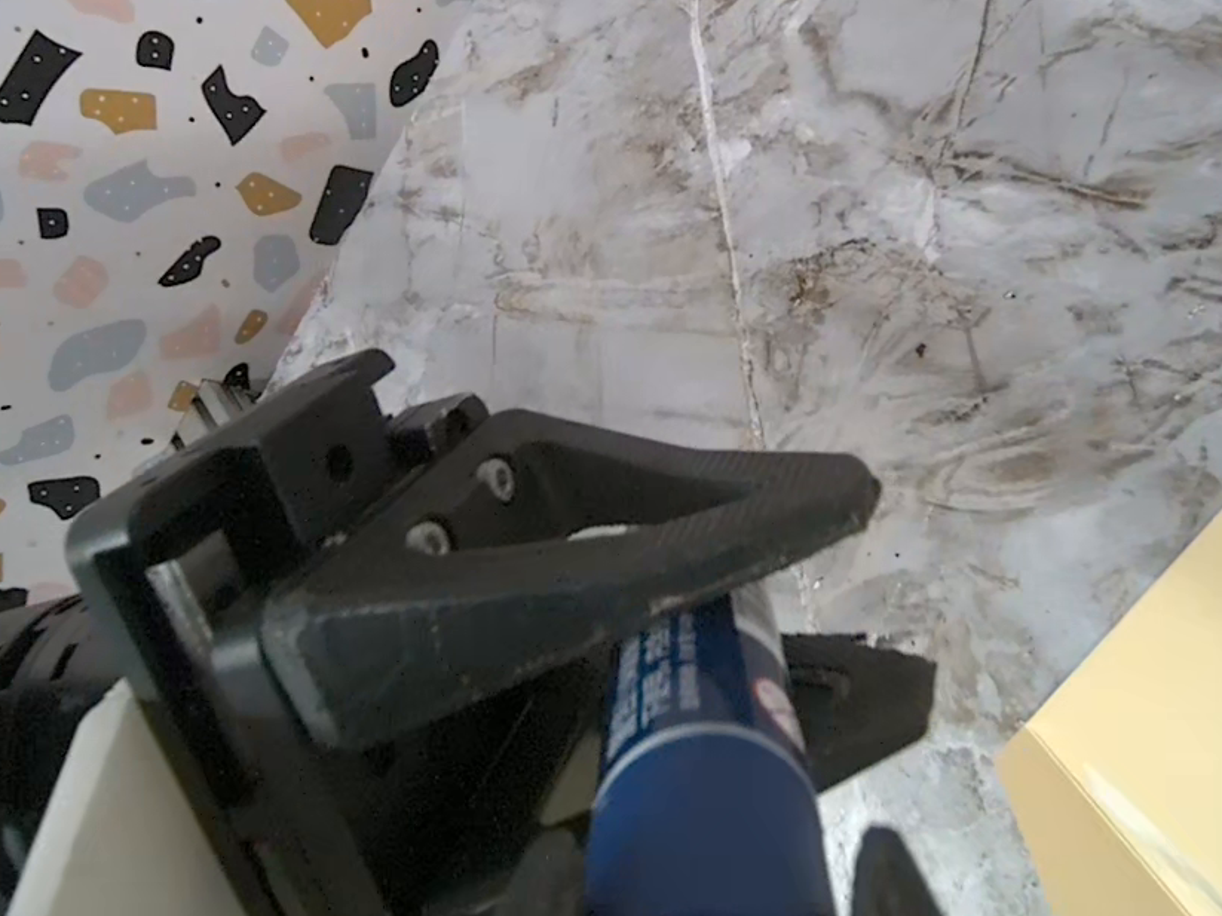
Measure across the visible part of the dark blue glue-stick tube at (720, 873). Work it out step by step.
Real size: about 2.2 cm
Endpoints: (587, 873), (826, 873)
Apparent size = 826 - 587 = 239 px
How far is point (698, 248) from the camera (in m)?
0.467
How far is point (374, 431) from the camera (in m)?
0.172
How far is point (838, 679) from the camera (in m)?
0.155
